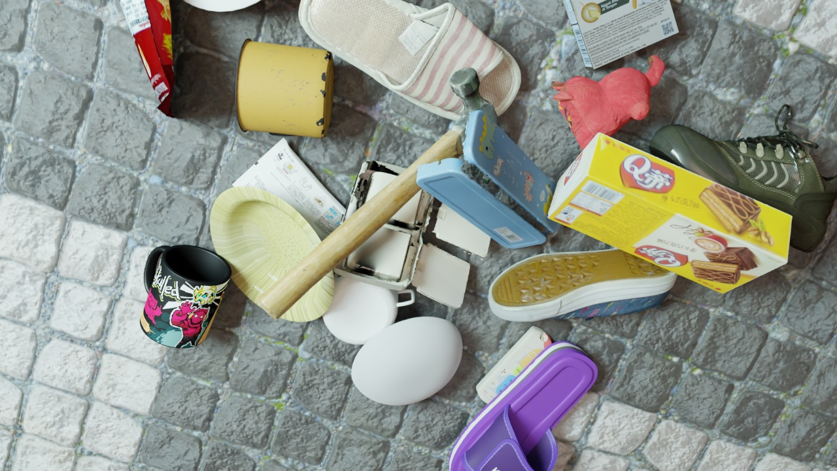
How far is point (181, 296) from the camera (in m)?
0.703
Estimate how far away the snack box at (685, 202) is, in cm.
67.3
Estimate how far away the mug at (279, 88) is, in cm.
67.7
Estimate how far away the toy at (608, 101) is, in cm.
67.7
